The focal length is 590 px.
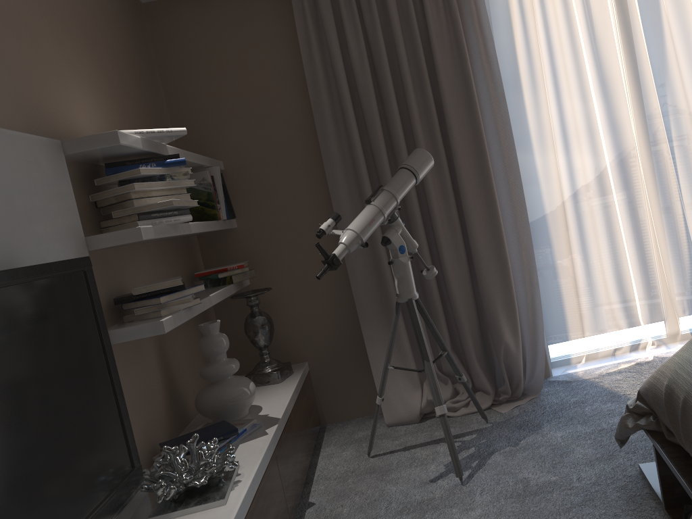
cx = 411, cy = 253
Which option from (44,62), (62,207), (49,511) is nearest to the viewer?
(49,511)

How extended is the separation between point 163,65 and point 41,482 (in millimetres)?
2525

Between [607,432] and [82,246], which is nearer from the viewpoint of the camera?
[82,246]

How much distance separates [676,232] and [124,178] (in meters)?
2.84

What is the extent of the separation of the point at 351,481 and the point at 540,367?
1.24 meters

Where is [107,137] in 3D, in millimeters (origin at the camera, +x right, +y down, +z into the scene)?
(-1008, -385, 1974)

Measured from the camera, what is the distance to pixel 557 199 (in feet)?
10.9

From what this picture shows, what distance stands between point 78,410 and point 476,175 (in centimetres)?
224

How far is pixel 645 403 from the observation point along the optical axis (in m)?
2.11

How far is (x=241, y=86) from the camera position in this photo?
10.7 ft

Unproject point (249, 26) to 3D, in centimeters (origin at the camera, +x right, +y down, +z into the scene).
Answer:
(-88, -124, 325)

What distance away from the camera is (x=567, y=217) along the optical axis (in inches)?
134

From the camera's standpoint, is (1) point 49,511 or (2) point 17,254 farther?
(2) point 17,254

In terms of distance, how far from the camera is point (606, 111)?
337cm

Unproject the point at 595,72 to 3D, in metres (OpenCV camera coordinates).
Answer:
(1.04, -1.02, 3.36)

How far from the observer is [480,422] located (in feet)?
9.92

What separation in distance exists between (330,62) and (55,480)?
97.0 inches

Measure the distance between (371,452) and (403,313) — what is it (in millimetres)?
772

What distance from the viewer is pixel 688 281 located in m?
3.42

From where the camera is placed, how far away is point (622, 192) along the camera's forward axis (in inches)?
135

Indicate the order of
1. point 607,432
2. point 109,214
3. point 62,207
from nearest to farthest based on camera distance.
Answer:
point 62,207 → point 109,214 → point 607,432

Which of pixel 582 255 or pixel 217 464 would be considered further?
pixel 582 255

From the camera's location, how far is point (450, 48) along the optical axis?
3.21 m
